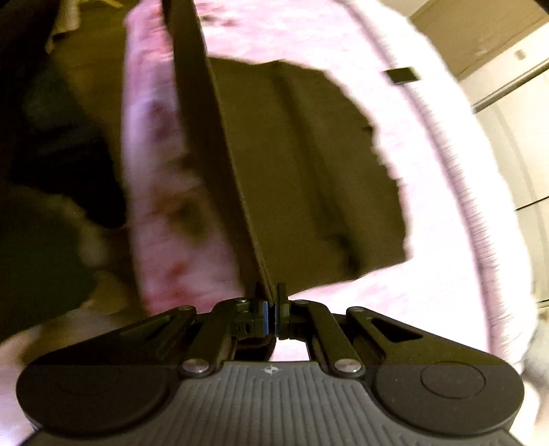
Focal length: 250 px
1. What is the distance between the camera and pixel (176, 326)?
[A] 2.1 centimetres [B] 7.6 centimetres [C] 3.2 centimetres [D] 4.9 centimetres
[B]
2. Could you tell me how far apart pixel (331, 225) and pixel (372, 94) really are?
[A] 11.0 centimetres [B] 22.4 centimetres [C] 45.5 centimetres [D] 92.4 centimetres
[C]
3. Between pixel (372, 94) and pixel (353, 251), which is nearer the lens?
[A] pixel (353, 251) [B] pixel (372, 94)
[A]
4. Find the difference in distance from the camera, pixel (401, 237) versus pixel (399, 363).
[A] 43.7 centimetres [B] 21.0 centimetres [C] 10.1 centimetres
[A]
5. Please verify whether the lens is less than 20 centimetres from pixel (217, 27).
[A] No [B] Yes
[A]
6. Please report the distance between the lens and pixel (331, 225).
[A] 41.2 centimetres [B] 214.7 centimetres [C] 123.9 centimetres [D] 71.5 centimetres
[A]
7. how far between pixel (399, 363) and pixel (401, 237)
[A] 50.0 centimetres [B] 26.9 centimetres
[A]
